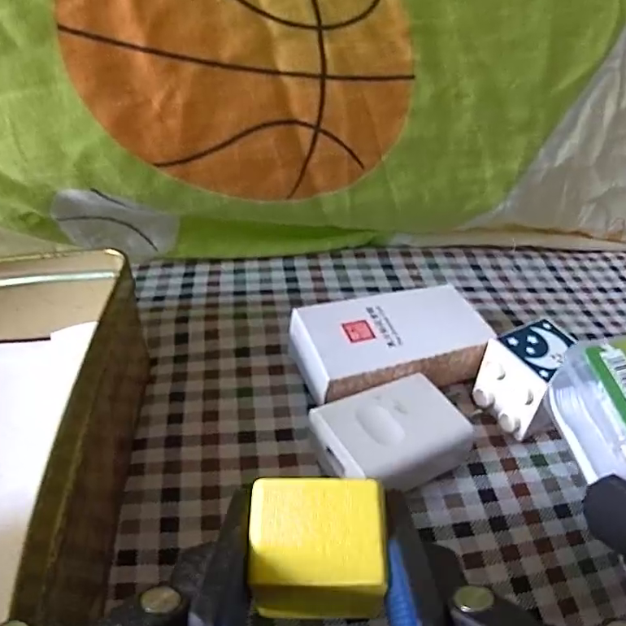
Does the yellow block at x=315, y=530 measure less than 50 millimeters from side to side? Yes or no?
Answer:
yes
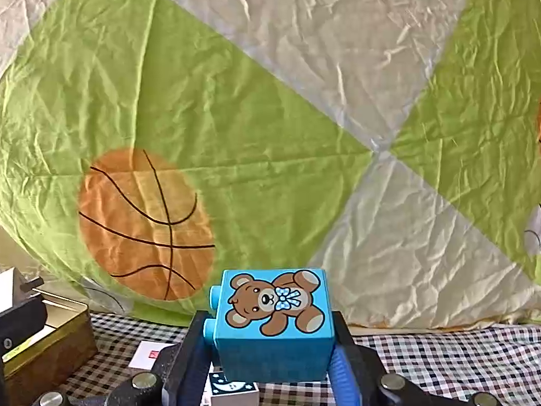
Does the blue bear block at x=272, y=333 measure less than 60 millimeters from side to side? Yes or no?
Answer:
yes
